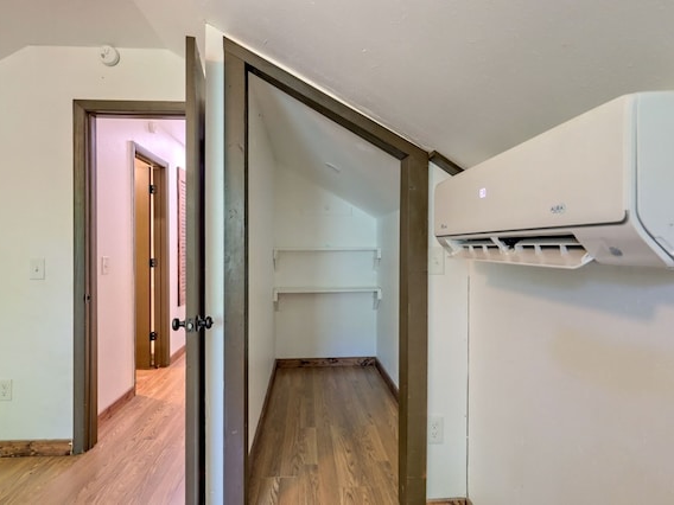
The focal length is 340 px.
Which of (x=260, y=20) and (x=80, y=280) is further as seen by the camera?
(x=80, y=280)

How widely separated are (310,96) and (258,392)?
1699mm

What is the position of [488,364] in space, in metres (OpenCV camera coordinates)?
(0.62, 0.46, 1.40)

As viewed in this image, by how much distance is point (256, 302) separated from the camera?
203 cm

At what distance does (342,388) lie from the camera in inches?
114

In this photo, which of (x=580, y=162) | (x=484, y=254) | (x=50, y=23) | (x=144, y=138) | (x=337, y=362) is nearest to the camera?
(x=580, y=162)

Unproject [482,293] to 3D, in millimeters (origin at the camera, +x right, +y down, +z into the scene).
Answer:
(621, 174, 1450)

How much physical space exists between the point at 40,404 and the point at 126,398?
2.15 ft

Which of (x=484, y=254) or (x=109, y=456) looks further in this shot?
(x=109, y=456)

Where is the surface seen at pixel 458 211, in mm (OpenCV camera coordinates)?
(398, -135, 1111)

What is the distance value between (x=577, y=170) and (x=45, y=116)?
102 inches

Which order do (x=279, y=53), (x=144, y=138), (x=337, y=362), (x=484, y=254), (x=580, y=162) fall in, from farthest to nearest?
1. (x=337, y=362)
2. (x=144, y=138)
3. (x=279, y=53)
4. (x=484, y=254)
5. (x=580, y=162)

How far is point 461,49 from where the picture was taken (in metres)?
0.83

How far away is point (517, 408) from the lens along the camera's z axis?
1201 millimetres

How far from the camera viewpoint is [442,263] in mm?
1508

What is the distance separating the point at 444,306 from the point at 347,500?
1.04 metres

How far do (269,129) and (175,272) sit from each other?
1.99 meters

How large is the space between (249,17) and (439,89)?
72 centimetres

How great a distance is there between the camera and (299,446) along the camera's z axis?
2043mm

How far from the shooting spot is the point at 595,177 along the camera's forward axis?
563mm

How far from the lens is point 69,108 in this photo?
1.95m

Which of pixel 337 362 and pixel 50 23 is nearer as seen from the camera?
pixel 50 23

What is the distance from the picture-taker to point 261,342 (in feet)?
7.50
